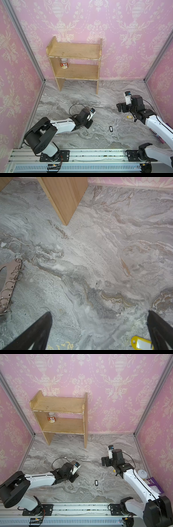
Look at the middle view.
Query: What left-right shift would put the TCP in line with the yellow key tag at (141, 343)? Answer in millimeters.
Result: Something like 88 mm right.
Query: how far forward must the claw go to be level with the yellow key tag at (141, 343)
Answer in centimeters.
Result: 4.6 cm or so.
